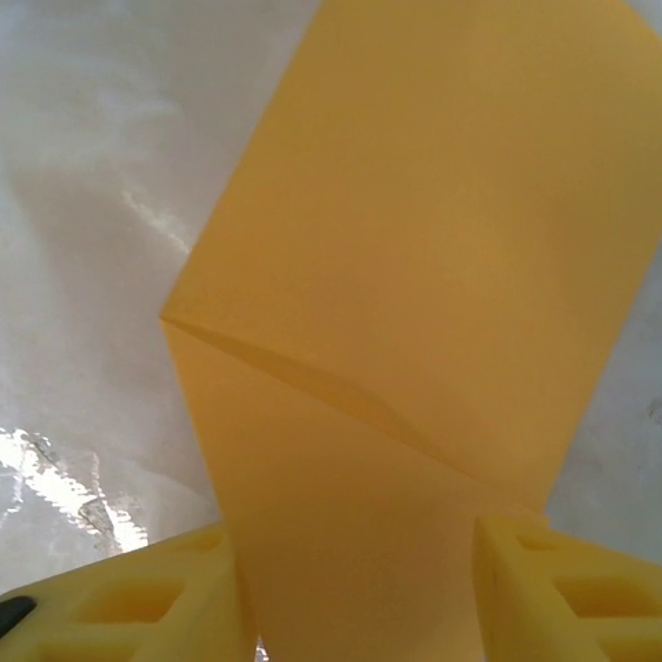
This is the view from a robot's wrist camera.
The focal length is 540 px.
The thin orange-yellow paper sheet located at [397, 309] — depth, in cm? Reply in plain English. Seen from the camera, the thin orange-yellow paper sheet lies at a depth of 11.2 centimetres.
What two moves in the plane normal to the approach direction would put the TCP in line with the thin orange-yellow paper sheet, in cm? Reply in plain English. Along its own axes, the gripper should go toward the thin orange-yellow paper sheet by 0.6 centimetres to the right and 2.9 centimetres up.
